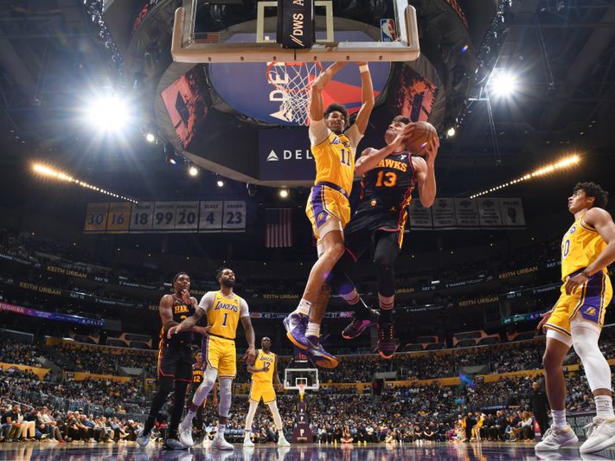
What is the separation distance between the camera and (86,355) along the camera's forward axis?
31.2m

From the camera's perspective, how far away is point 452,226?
24.6 meters

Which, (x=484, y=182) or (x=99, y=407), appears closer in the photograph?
(x=99, y=407)

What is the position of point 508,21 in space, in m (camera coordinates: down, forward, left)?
(-4.72, 10.97, -4.52)

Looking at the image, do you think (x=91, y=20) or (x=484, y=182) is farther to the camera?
(x=484, y=182)

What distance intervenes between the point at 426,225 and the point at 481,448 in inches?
727

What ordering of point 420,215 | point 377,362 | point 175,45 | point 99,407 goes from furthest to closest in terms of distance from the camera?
point 377,362, point 420,215, point 99,407, point 175,45

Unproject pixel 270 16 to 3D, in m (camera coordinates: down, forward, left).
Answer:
(-1.98, 4.49, 0.35)

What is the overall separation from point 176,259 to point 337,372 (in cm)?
1542

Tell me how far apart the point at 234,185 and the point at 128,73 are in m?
16.3

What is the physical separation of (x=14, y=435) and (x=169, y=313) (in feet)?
26.1

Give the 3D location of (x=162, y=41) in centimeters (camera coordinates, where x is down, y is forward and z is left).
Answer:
(-380, 974, 293)

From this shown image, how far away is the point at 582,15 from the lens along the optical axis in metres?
15.7

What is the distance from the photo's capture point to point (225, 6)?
28.4 feet

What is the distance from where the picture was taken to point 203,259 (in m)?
39.3

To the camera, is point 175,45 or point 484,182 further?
point 484,182

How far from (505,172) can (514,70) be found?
481 inches

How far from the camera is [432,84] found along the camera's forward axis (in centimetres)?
1032

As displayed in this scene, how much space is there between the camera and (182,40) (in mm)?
4327

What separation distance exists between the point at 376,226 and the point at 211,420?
20659 millimetres

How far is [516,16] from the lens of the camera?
14442 mm

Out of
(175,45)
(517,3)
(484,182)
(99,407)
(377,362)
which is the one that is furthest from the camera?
(377,362)

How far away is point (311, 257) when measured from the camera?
39.1 meters
